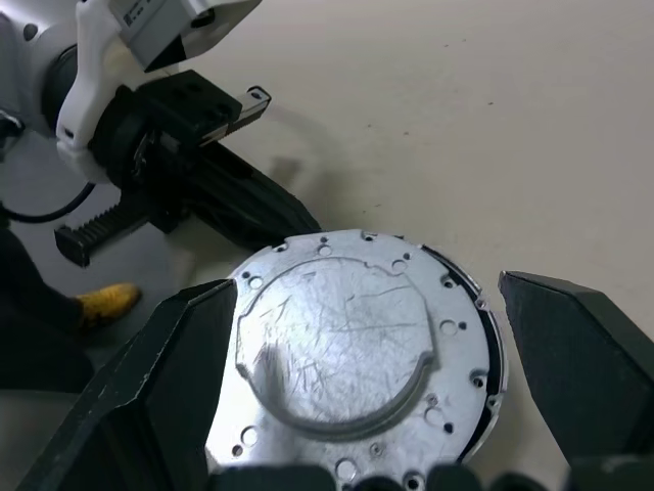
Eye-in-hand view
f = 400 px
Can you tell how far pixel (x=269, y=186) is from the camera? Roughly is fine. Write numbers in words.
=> seventeen centimetres
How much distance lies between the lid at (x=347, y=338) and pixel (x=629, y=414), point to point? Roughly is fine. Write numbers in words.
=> seven centimetres
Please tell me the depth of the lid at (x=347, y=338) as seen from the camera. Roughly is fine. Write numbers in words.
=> twelve centimetres
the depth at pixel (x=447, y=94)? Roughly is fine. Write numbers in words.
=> twenty-six centimetres
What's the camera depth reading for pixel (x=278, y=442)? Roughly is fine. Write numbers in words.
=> ten centimetres
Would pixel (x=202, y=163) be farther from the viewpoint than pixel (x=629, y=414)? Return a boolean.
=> true
